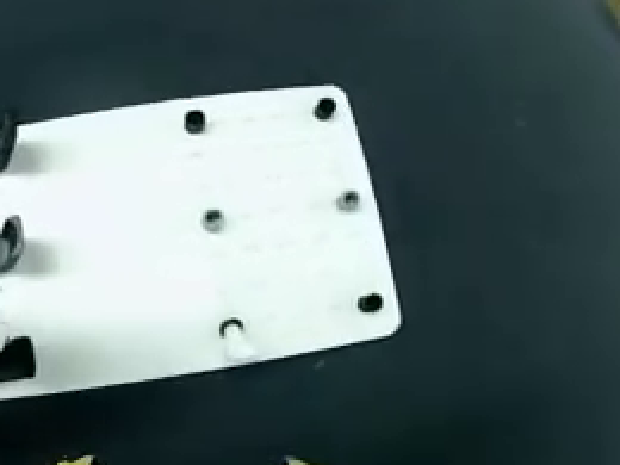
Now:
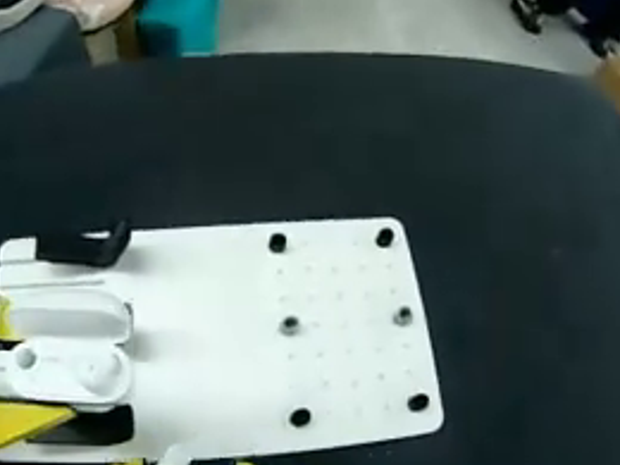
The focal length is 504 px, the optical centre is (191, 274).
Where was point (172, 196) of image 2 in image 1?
[72, 78]
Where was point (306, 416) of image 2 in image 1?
[236, 325]
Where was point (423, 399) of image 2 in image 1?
[376, 298]
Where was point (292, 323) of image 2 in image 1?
[215, 216]
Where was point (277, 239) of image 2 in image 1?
[195, 117]
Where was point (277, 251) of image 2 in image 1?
[196, 131]
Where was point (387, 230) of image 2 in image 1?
[327, 100]
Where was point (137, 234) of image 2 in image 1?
[29, 129]
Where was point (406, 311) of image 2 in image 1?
[352, 194]
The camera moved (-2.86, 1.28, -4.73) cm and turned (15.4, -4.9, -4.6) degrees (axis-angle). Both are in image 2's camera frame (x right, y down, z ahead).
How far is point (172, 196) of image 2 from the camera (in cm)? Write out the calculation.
Same point in image 1: (72, 78)
Lens distortion: too large to triangulate
Depth ≈ 37.7 cm
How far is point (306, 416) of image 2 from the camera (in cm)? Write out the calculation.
Same point in image 1: (236, 325)
Lens distortion: too large to triangulate
Depth ≈ 29.3 cm
